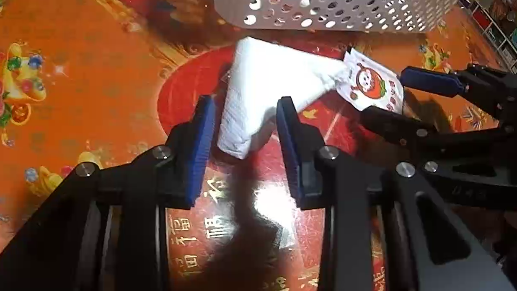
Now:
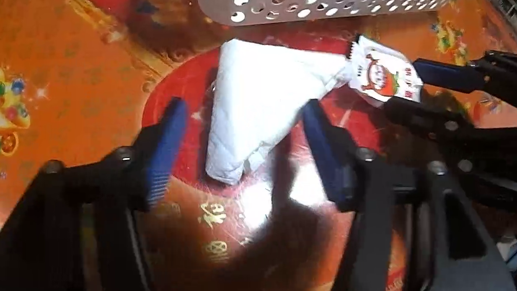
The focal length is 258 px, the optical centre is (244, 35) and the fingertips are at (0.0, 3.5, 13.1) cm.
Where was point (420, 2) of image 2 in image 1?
[410, 23]
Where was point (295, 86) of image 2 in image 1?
[298, 79]
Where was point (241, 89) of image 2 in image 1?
[254, 78]
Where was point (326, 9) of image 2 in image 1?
[325, 21]
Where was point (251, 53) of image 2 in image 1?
[264, 49]
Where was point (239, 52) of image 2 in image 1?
[253, 48]
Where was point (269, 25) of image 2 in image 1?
[275, 31]
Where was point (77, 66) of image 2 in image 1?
[97, 50]
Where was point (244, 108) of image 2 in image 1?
[256, 92]
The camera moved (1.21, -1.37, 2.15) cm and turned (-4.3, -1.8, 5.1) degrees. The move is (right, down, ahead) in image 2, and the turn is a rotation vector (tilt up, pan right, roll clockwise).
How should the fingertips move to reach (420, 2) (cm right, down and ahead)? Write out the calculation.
Same point in image 1: (410, 23)
Lens distortion: too large to triangulate
Depth by eye: about 20.0 cm
Right of the camera: about 16.6 cm
Down from the camera: about -3.1 cm
From the fingertips = (right, down, depth) - fingertips = (16.6, -3.1, 20.0) - (0.0, 3.5, 13.1) = (16.6, -6.6, 6.9) cm
Between the fingers? no
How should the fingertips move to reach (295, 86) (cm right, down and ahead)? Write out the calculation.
Same point in image 1: (298, 79)
Lens distortion: small
With the camera's turn undone = (298, 79) rotated by (4.3, 1.8, -5.1) degrees = (309, 54)
Shift in y = 54 - 86 = -32 px
Pixels from centre = 54 - 35 = 19 px
Depth = (focal length * move down - pixels from centre * move ahead) / shift = (258 * (-1.37) - 19 * 2.15) / (-32) = (-353.46 - 40.85) / (-32) = -394.31 / (-32) = 12.3 cm
Right of the camera = (x - centre x) * depth / focal length = (295 - 244) * 12.3 / 258 = 2.4 cm
Down from the camera = (y - centre y) * depth / focal length = (86 - 35) * 12.3 / 258 = 2.4 cm
From the fingertips = (right, down, depth) - fingertips = (2.4, 2.4, 12.3) - (0.0, 3.5, 13.1) = (2.4, -1.1, -0.8) cm
Between the fingers? maybe
